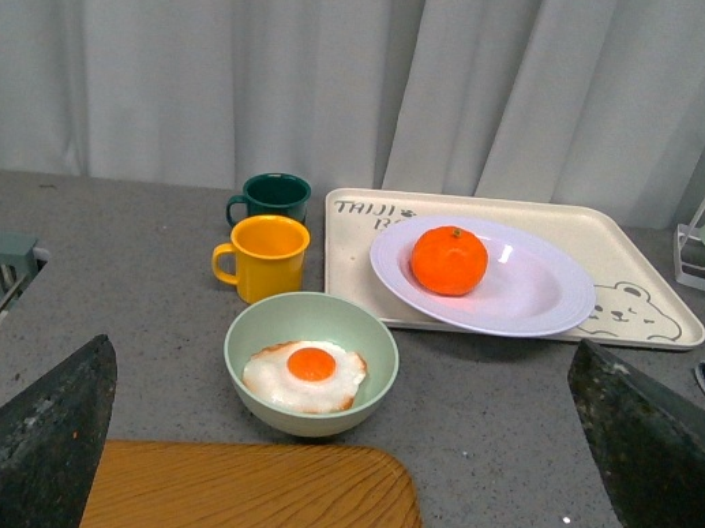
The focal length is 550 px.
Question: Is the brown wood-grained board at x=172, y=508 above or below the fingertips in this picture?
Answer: Below

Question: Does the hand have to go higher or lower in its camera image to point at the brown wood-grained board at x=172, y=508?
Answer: down

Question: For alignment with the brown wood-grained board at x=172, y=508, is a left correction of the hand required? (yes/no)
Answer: Yes

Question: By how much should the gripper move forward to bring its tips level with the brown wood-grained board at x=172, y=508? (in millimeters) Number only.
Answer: 144

